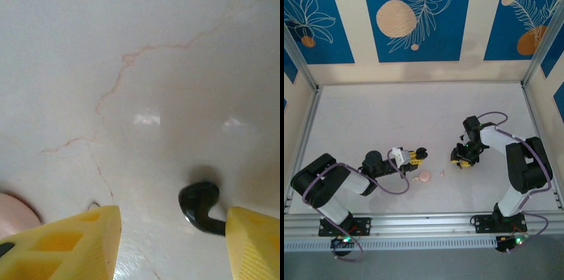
(1) Fingertips to the pale pink case at (3, 214): how far (centimeters)? Return JSON.
Solution: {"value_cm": 13.6}
